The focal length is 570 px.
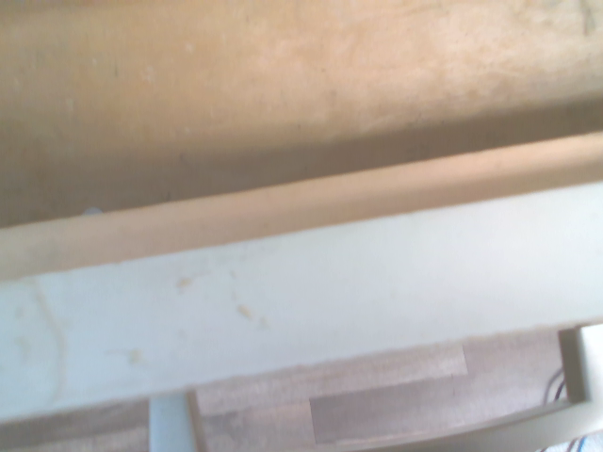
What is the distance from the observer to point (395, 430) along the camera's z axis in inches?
34.88

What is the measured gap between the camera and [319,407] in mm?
881

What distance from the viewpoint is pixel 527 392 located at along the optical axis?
0.894 metres

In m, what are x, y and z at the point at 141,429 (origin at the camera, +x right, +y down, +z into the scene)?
(-0.234, 0.299, 0.848)

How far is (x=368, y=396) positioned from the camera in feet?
2.890

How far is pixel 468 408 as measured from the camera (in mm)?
889

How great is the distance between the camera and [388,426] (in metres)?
0.885

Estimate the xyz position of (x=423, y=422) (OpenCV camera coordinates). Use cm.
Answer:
(18.9, 30.2, 88.9)

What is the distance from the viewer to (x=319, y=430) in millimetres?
886

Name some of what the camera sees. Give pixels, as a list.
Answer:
- handle (571, 409)

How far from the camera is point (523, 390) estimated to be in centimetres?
89.3
